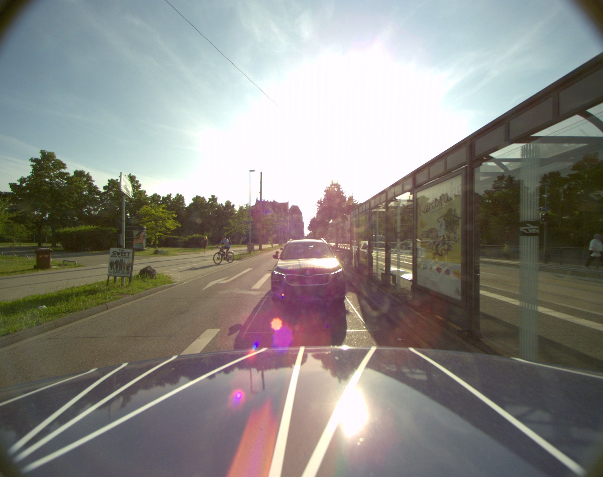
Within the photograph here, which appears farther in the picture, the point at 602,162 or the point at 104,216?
the point at 104,216

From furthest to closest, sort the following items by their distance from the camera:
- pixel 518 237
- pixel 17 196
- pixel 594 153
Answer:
1. pixel 17 196
2. pixel 518 237
3. pixel 594 153

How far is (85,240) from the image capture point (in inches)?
863

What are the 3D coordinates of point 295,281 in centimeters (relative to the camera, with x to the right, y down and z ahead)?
(-15, 84, 437)

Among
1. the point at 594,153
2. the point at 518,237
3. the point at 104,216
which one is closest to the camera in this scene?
the point at 594,153

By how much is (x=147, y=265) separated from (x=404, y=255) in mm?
22071

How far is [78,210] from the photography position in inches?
1373

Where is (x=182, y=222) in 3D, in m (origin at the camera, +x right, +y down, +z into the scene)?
(-27.36, -4.23, 48.32)

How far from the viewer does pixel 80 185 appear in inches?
1352

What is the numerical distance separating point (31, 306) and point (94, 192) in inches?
1847

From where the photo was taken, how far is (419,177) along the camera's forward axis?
12.5 feet

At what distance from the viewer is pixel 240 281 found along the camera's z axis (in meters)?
8.61

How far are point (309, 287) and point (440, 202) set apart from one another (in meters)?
2.71

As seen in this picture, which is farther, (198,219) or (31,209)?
(198,219)

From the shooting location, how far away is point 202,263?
14.0m

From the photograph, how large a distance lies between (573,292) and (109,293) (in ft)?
48.3

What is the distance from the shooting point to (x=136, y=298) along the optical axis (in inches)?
235

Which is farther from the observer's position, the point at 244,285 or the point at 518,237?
the point at 518,237

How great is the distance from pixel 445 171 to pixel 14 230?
6711 cm

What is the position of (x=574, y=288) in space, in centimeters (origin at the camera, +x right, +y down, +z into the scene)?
(955, 169, 744)

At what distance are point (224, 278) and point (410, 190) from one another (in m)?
8.12

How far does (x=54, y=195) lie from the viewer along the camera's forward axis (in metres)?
31.8

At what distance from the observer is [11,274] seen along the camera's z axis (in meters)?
8.71
